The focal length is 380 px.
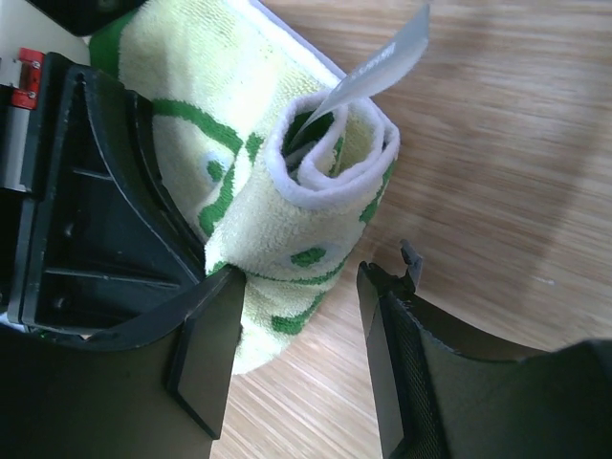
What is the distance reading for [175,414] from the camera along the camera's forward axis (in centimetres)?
7.6

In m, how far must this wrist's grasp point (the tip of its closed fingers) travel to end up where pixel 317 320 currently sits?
0.039

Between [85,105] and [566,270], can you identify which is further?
[85,105]

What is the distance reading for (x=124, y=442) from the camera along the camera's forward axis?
62 mm

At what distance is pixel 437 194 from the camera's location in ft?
0.413

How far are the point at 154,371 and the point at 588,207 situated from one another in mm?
114

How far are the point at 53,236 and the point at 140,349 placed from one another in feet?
0.334

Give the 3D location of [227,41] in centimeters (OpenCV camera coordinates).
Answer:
(-3.2, -7.4, 14.6)

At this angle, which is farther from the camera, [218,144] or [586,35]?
[218,144]

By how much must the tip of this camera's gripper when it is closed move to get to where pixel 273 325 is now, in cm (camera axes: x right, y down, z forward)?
(-1.1, 2.2, 0.5)

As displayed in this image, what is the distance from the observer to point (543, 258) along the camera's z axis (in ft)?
0.367

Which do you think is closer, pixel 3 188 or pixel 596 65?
pixel 596 65

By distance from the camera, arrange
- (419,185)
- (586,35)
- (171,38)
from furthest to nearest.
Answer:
(171,38)
(419,185)
(586,35)

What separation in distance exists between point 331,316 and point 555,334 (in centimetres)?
8.7

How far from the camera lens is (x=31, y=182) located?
5.09 inches

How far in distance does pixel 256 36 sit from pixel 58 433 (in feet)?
0.442

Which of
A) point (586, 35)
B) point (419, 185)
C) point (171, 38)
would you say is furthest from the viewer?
point (171, 38)

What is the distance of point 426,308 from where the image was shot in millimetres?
101

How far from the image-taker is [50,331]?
0.478ft

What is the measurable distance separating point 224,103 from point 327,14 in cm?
5.4

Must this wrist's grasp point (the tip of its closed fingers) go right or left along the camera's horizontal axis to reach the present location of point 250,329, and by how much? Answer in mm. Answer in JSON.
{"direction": "left", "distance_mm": 21}

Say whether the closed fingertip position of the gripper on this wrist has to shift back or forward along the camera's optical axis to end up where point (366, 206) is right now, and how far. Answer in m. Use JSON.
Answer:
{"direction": "back", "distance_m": 0.034}

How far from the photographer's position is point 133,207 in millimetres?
144

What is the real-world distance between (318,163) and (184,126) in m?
0.091

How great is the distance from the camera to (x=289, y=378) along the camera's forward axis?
0.204m

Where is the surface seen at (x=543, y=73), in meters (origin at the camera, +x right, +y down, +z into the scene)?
(0.063, -0.042, 0.099)

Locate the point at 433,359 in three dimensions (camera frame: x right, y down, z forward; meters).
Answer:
(0.023, 0.024, 0.067)
